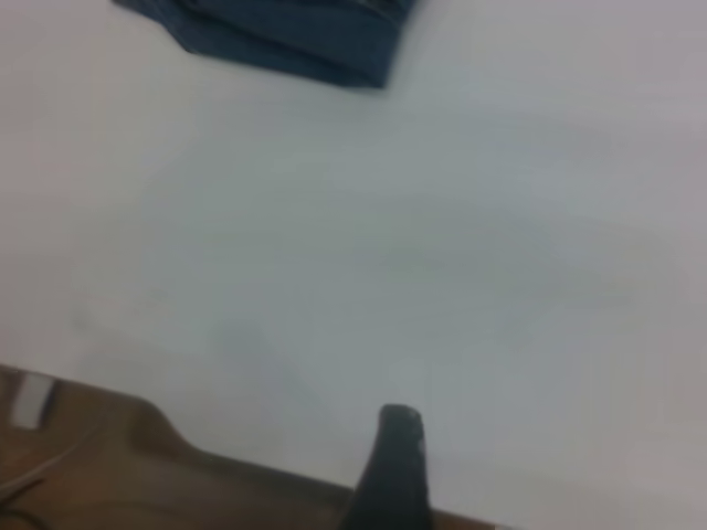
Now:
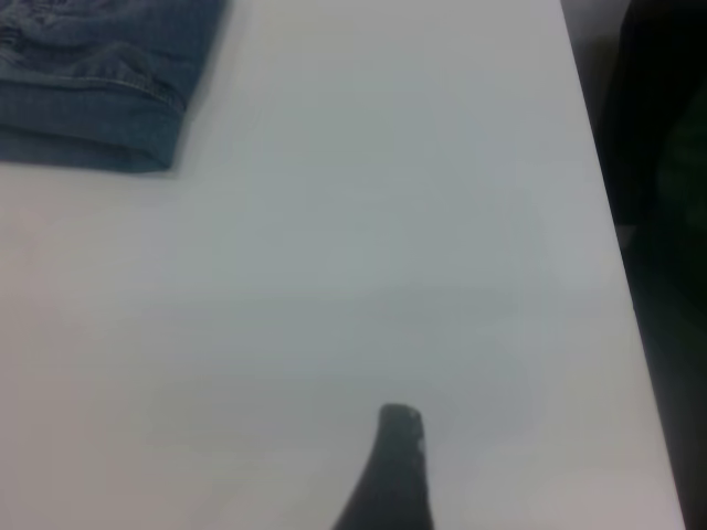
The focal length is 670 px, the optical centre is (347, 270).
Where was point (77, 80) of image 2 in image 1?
out of view
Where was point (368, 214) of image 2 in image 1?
[577, 159]
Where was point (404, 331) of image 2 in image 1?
[596, 290]
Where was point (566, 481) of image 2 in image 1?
out of view
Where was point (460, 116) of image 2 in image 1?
[699, 54]
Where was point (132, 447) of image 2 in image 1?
[330, 355]
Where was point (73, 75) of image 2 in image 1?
out of view
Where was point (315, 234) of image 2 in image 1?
[518, 175]
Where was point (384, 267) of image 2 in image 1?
[586, 220]
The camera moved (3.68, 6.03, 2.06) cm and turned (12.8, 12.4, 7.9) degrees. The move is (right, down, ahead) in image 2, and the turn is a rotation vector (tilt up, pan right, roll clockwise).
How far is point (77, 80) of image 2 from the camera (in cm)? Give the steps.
Same point in image 1: out of view, so can't triangulate
Depth by eye ~ 52.1 cm
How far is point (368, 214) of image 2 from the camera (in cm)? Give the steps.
Same point in image 1: (577, 159)
Lens distortion: small
Without the rotation = (577, 159) rotated by (-12.8, -12.4, -7.9) degrees = (415, 292)
Disparity in y = 292 - 214 = 78 px
Pixels from centre = 292 - 270 = 22 px
Depth = (focal length * move down - pixels from centre * move ahead) / disparity = (670 * 6.03 - 22 * 2.06) / 78 = (4040.1 - 45.32) / 78 = 3994.78 / 78 = 51.2 cm
